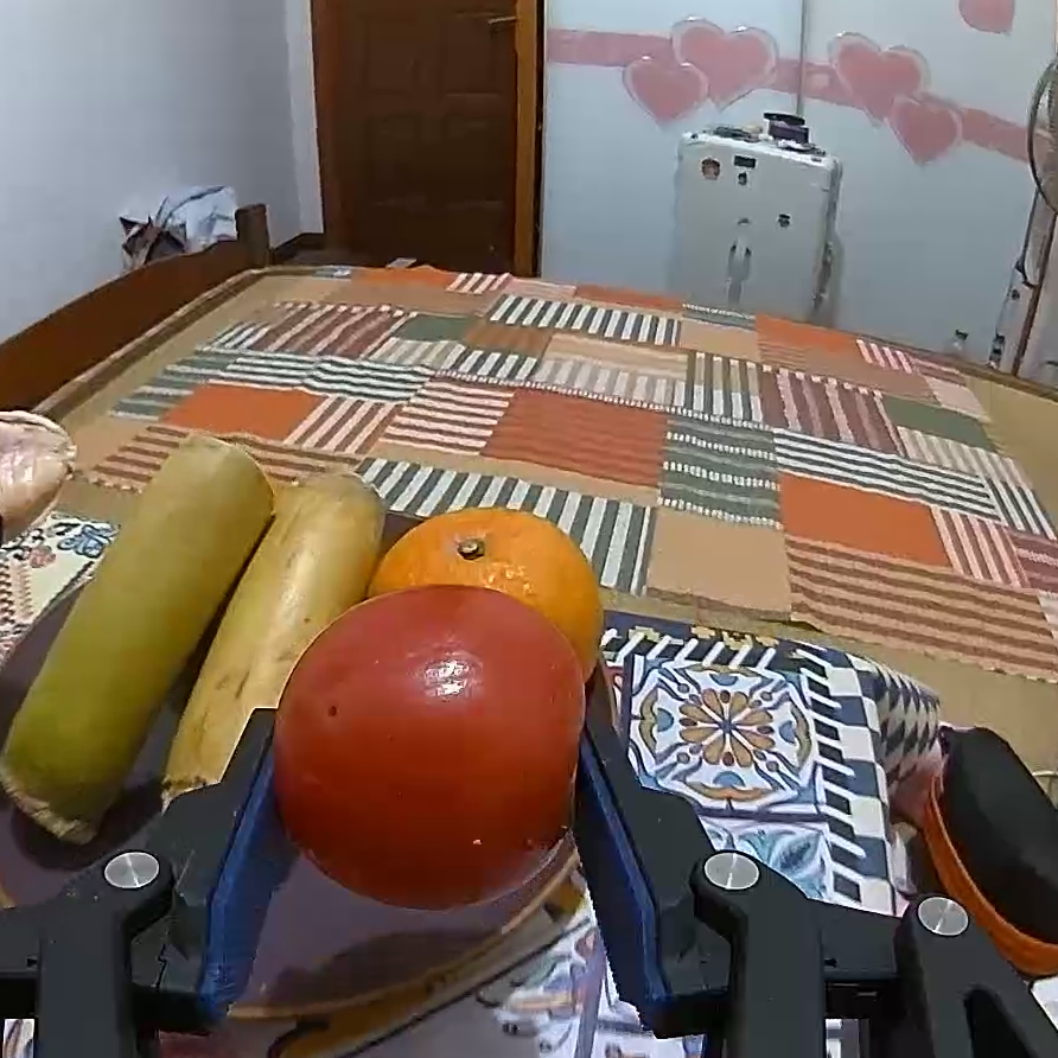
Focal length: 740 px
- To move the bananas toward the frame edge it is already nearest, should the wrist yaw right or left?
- Right
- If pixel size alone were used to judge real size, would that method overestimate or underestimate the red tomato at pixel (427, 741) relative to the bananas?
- Overestimate
